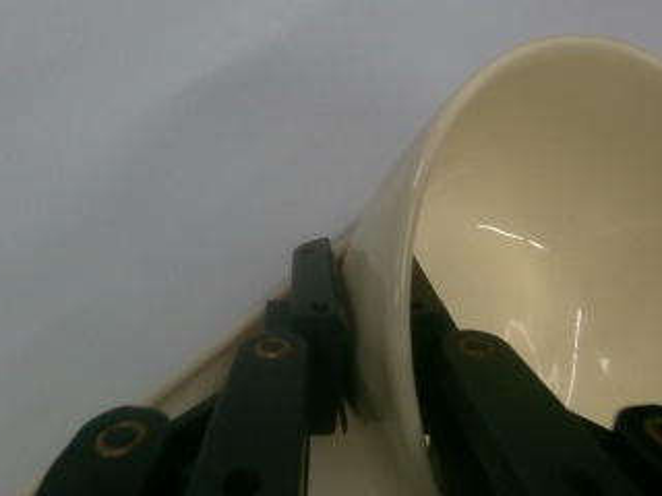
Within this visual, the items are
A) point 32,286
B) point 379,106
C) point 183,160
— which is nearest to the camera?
point 32,286

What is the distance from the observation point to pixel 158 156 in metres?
0.115

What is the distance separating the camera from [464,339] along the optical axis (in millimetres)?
71

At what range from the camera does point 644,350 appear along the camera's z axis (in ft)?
0.357

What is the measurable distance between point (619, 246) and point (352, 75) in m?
0.091

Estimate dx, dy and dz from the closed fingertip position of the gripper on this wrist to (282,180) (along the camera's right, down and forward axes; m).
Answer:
(-0.018, -0.026, 0.016)

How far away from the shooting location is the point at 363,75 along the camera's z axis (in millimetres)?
149

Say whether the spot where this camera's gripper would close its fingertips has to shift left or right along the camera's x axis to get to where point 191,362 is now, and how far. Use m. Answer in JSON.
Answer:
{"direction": "left", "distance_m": 0.037}

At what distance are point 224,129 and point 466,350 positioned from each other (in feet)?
0.294

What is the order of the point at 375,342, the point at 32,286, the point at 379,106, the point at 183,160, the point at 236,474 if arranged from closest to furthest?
the point at 236,474, the point at 375,342, the point at 32,286, the point at 183,160, the point at 379,106

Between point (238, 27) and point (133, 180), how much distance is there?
0.058m

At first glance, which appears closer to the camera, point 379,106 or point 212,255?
point 212,255

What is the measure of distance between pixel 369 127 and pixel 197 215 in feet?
0.209

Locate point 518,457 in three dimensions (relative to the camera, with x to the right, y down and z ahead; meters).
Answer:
(0.020, 0.023, 0.050)

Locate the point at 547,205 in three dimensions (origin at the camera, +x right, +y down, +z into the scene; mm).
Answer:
(57, -11, 123)

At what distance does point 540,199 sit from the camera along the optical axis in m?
0.122

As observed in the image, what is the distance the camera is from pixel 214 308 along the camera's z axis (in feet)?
0.374

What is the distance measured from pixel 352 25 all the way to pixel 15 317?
5.16 inches

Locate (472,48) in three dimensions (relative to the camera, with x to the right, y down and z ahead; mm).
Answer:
(54, -76, 173)

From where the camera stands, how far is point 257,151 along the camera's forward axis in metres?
0.127

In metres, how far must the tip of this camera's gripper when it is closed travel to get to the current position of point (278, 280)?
0.021

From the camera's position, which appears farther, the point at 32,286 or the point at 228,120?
the point at 228,120

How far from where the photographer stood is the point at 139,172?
0.112m

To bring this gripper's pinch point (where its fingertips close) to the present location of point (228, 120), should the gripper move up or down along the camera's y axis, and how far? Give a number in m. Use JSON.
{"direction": "up", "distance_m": 0.043}

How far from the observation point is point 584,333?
0.403ft

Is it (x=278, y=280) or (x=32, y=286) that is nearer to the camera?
(x=32, y=286)
